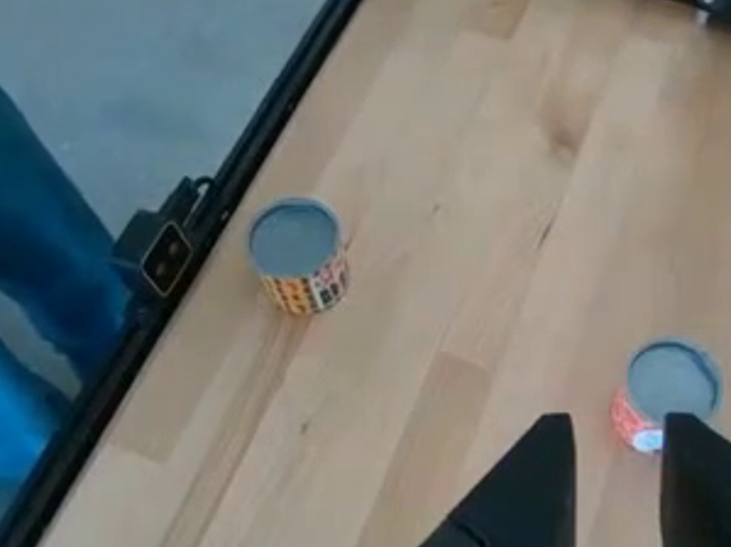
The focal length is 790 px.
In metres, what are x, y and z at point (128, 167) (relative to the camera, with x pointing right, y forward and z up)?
(-0.490, 1.819, 0.224)

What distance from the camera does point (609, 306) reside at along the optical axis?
573 millimetres

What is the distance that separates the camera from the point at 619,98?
2.189 feet

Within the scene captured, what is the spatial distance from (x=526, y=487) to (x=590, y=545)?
46.3cm

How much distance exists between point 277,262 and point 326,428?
0.12 meters

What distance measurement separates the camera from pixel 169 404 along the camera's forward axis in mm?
579

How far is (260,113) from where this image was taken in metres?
0.69

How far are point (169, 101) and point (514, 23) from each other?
4.305 feet

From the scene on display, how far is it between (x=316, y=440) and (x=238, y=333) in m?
0.10

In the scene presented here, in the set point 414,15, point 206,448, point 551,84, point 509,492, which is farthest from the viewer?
point 414,15

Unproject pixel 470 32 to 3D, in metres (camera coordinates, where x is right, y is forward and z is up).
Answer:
(0.098, 0.721, 0.219)

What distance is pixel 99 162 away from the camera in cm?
183.4

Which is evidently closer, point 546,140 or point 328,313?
point 328,313

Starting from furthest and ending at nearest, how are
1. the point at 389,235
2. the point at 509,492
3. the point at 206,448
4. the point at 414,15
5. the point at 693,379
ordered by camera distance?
the point at 414,15 → the point at 389,235 → the point at 206,448 → the point at 693,379 → the point at 509,492

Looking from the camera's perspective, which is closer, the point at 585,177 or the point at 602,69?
the point at 585,177

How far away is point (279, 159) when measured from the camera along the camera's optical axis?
0.67m

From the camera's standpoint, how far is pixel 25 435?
1245 mm

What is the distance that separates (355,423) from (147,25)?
1690 mm

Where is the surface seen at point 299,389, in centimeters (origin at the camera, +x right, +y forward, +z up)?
(-4.4, 57.2, -8.3)

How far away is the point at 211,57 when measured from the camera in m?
1.95

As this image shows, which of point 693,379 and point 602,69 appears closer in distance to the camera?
point 693,379

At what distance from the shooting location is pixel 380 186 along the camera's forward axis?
64.9 cm

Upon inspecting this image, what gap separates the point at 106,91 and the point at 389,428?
5.192 feet
